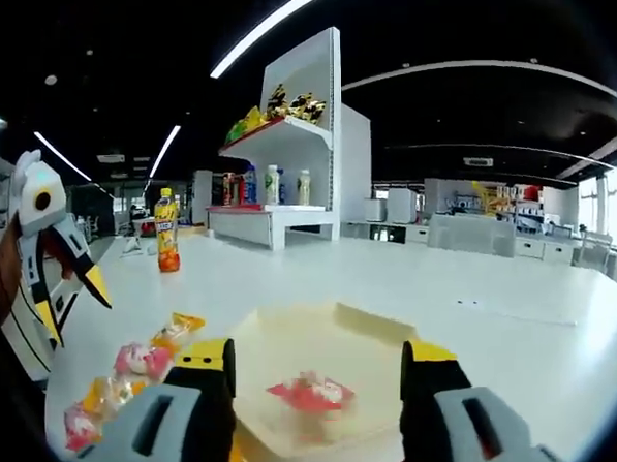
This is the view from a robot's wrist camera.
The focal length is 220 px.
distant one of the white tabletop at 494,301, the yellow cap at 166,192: the yellow cap
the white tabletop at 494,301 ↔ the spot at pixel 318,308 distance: 35 centimetres
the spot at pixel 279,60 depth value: 124 centimetres
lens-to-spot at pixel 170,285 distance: 39 centimetres
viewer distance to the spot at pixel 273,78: 129 centimetres
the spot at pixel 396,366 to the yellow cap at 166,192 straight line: 60 centimetres
